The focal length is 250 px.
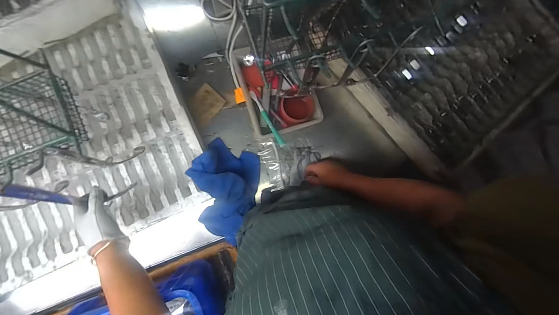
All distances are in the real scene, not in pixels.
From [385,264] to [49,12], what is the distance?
720 millimetres

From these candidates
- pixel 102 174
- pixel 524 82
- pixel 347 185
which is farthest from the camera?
pixel 524 82

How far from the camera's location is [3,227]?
0.564 metres

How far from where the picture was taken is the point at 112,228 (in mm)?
412

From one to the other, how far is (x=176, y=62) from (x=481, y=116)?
0.825 m

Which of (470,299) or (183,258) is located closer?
(470,299)

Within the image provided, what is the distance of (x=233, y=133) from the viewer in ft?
2.250

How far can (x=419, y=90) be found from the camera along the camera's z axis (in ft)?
2.175

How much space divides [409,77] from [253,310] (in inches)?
26.29

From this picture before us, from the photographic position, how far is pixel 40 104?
0.387 m

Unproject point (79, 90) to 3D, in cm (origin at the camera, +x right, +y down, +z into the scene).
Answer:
(-45.9, -15.3, 58.1)

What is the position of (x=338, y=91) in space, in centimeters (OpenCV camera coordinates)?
(17.0, -18.9, 72.5)

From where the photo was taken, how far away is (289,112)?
667 millimetres

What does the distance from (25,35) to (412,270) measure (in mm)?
762

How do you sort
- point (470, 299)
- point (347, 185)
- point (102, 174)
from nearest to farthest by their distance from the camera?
point (470, 299) → point (347, 185) → point (102, 174)

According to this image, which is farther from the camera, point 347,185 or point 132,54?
point 132,54

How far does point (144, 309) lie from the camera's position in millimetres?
397

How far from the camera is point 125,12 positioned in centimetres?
60.9

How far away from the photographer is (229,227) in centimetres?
59.9

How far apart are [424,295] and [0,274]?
2.572 feet

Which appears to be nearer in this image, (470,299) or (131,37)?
(470,299)

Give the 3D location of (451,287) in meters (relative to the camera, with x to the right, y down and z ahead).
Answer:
(0.132, 0.100, 0.194)

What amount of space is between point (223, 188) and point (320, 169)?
0.740ft
